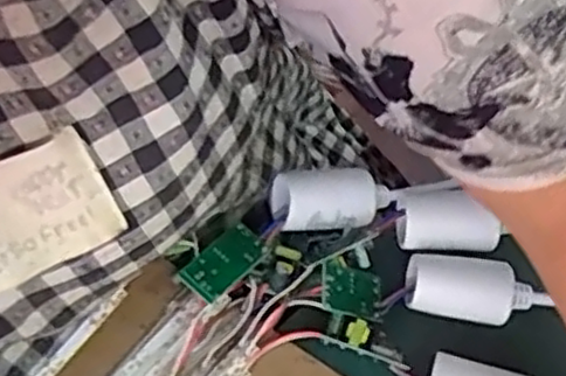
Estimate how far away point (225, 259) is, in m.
0.342
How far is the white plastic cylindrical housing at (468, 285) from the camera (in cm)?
34.7
